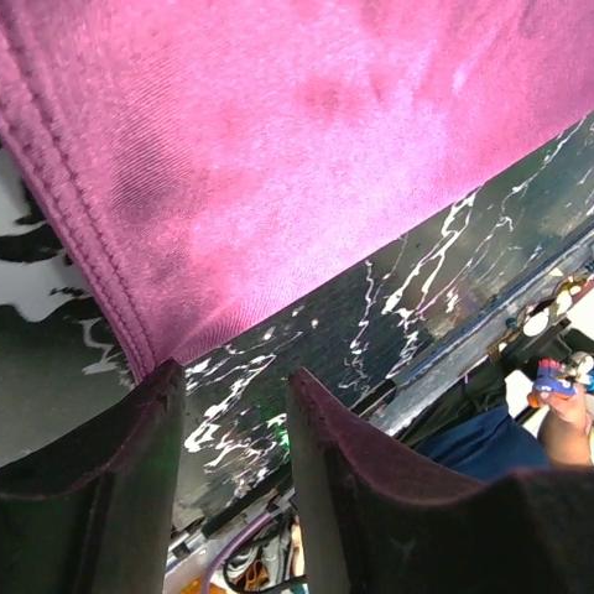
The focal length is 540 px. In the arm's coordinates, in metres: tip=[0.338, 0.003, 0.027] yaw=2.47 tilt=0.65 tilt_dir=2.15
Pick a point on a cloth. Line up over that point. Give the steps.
Cloth: at (240, 135)
Spot straight below the gripper: (218, 348)
Offset right in the image ≈ 0.011 m
Offset up in the image ≈ 0.070 m
Image right, in the arm's axes = (cos(yaw), sin(yaw)) = (cos(2.47), sin(2.47)) = (-0.783, 0.622)
Image up, in the arm's axes = (-sin(yaw), cos(yaw)) = (-0.622, -0.783)
Move = offset right · image right + offset up · image up = 0.011 · (-0.783, 0.622) + 0.070 · (-0.622, -0.783) = (-0.052, -0.048) m
New position = tip + move = (0.338, 0.003) + (-0.052, -0.048) = (0.286, -0.045) m
Length of the move = √((-0.052)² + (-0.048)²) = 0.071 m
Lined up before moving (within 0.02 m)? 0.071 ≥ 0.02, so no
